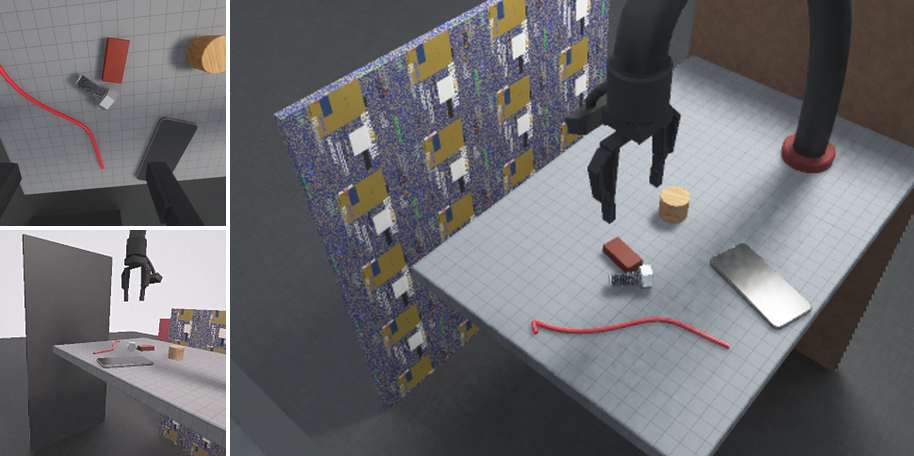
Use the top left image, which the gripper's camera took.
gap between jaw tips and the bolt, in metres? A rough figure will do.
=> 0.16
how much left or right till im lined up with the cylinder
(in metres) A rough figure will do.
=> 0.15 to the right
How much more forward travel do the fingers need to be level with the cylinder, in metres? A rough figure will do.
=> 0.14
